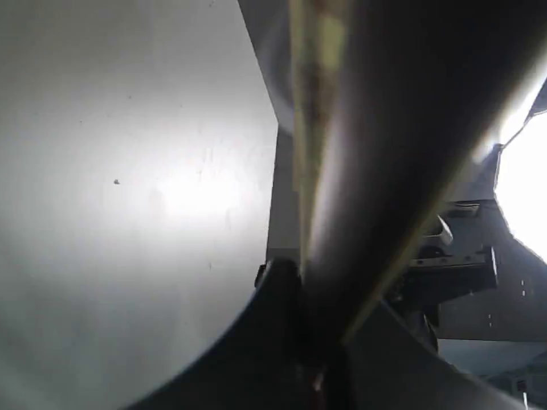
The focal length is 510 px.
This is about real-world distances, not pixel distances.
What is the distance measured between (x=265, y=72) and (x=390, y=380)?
6.458ft

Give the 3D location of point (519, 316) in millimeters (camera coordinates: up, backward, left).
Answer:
(-1077, -4931, -2369)

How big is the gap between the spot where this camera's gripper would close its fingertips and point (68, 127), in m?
0.198

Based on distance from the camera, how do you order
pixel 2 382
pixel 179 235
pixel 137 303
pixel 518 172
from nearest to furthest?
pixel 2 382 → pixel 137 303 → pixel 179 235 → pixel 518 172

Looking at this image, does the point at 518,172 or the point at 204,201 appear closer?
the point at 204,201

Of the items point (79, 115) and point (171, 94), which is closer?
point (79, 115)

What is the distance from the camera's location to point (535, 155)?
2779 millimetres

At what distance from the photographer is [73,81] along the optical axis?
0.275m

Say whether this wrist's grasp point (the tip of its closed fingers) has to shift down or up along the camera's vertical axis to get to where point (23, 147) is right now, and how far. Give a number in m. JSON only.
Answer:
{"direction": "up", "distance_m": 0.048}

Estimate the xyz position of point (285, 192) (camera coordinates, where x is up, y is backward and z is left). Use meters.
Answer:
(0.062, -2.468, -0.056)

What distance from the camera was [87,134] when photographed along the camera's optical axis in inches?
11.36

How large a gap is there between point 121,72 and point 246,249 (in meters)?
0.352

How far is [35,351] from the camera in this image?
250 mm

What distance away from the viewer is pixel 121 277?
1.084ft

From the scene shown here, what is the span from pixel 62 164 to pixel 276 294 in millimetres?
203

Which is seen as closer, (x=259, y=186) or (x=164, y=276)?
(x=164, y=276)

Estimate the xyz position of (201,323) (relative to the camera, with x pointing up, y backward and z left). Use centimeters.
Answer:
(-10.7, -47.8, 6.5)

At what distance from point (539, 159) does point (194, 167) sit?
2783 mm

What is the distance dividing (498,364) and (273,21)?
4561 mm

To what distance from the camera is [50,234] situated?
0.851ft

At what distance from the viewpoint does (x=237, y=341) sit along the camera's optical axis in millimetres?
82

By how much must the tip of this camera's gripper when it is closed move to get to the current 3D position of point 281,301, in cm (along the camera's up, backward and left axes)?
(0.5, 2.7, 0.7)

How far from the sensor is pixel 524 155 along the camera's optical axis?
2.800 meters

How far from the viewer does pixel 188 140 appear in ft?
1.449

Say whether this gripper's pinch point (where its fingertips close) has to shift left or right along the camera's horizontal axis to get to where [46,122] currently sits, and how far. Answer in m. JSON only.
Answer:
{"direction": "left", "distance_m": 0.118}

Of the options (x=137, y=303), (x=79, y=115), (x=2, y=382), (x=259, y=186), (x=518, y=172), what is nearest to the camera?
(x=2, y=382)

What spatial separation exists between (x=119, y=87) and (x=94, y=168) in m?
0.060
